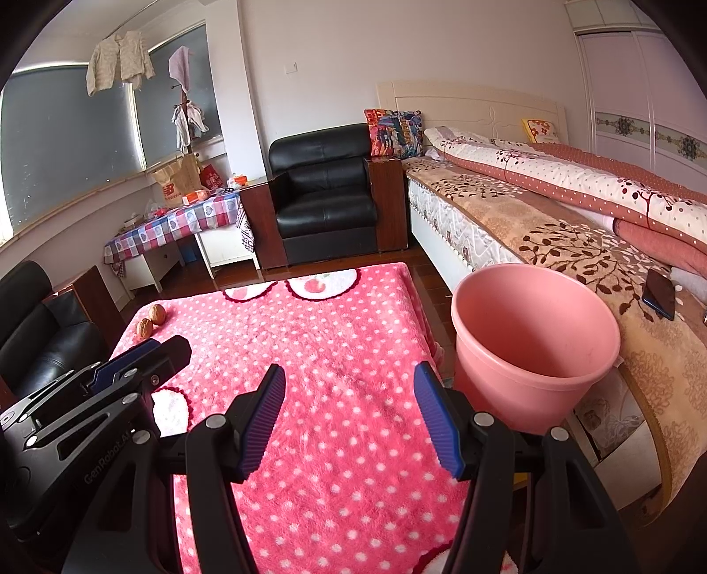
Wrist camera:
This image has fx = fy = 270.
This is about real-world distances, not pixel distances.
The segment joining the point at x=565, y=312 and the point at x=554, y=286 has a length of 4.3cm.
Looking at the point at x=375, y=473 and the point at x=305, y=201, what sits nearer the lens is the point at x=375, y=473.
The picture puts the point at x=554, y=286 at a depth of 32.0cm.
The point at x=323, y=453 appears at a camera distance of 20.7cm.
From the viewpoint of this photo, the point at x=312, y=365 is 29.8cm away.
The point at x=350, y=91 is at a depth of 160.1cm.
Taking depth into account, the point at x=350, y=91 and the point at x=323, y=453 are 219.6cm apart.
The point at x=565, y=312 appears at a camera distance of 31.2cm.
